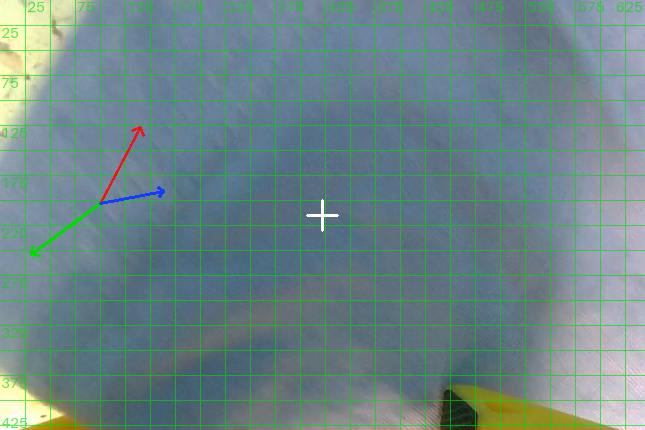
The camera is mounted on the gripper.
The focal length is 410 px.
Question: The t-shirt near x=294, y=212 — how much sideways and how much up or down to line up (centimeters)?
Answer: 0.5 to the left, 4.4 up

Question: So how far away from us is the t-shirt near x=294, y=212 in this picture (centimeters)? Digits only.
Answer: 8.0

